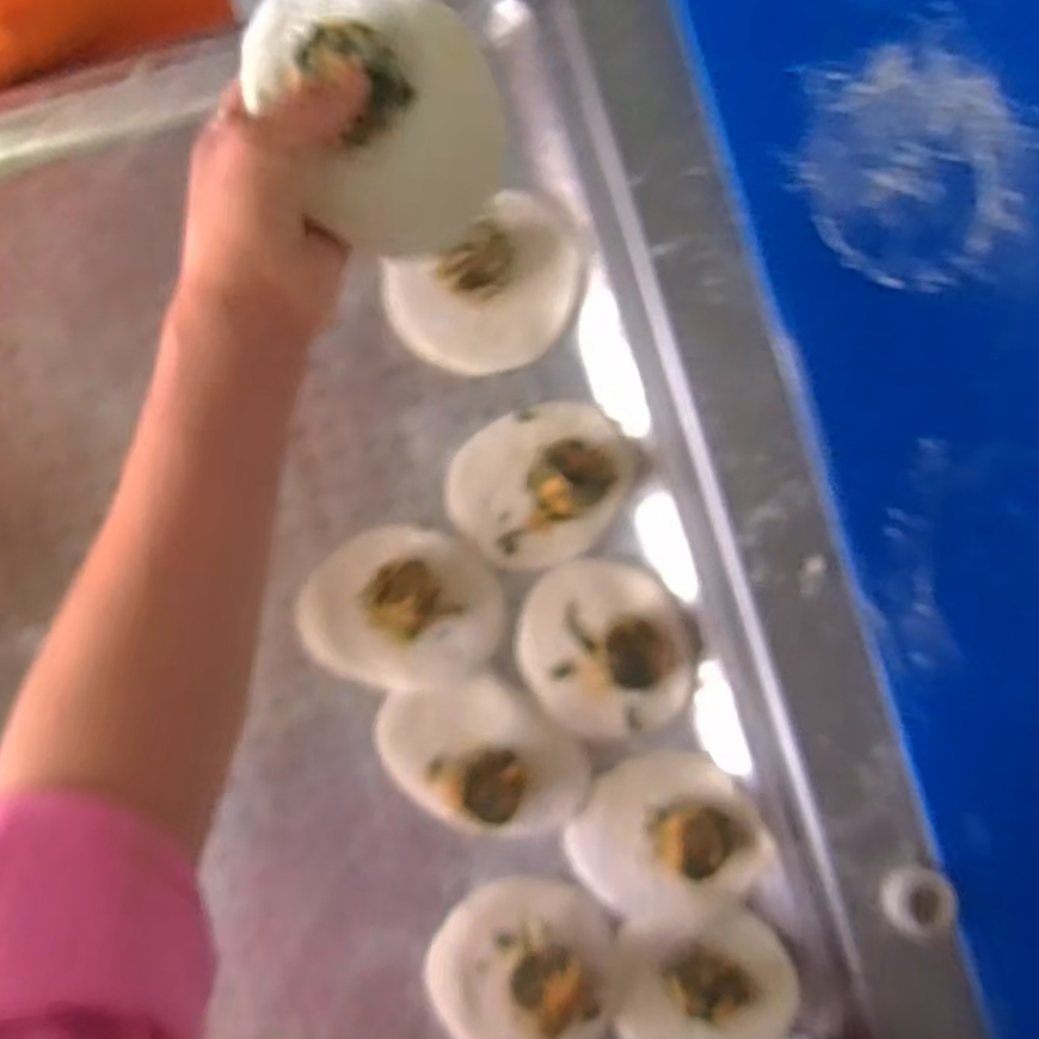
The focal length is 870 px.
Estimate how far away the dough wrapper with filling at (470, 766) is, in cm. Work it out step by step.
Endpoints: (379, 759), (589, 759)
Actual size ≈ 10.8 cm
Apparent size = 589 - 379 = 210 px
Depth = focal length × actual size / apparent size = 870 × 10.8 / 210 = 44.7 cm
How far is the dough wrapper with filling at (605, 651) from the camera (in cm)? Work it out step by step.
Endpoints: (605, 558), (605, 743)
Actual size ≈ 9.7 cm
Apparent size = 743 - 558 = 185 px
Depth = focal length × actual size / apparent size = 870 × 9.7 / 185 = 45.6 cm
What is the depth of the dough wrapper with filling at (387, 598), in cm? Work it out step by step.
Endpoints: (294, 608), (506, 608)
Actual size ≈ 10.9 cm
Apparent size = 506 - 294 = 212 px
Depth = focal length × actual size / apparent size = 870 × 10.9 / 212 = 44.7 cm
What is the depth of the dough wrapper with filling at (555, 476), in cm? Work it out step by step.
Endpoints: (444, 483), (638, 483)
Actual size ≈ 10.0 cm
Apparent size = 638 - 444 = 194 px
Depth = focal length × actual size / apparent size = 870 × 10.0 / 194 = 44.8 cm
